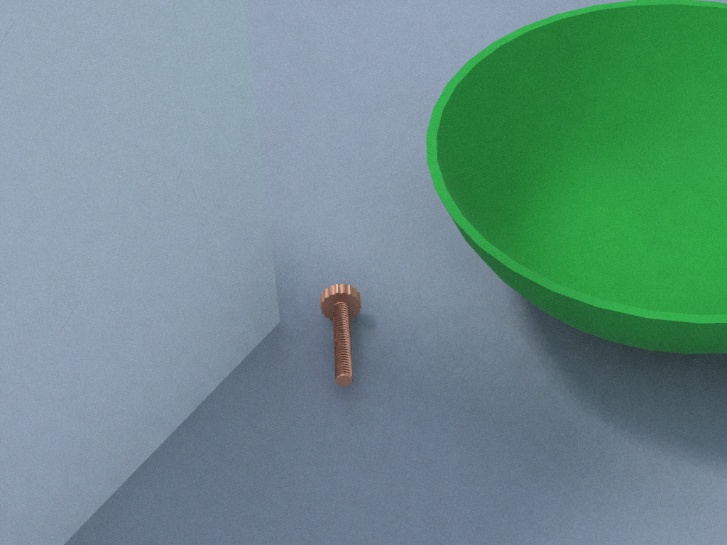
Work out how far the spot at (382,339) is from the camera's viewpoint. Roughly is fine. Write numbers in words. Eighteen inches
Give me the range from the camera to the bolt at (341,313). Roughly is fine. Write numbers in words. Eighteen inches
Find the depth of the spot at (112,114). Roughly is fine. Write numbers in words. Fourteen inches
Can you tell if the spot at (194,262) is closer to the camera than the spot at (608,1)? Yep
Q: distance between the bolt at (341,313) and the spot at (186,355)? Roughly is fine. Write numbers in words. Two inches
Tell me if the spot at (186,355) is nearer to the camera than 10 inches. Nope
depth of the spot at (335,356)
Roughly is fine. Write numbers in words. Seventeen inches
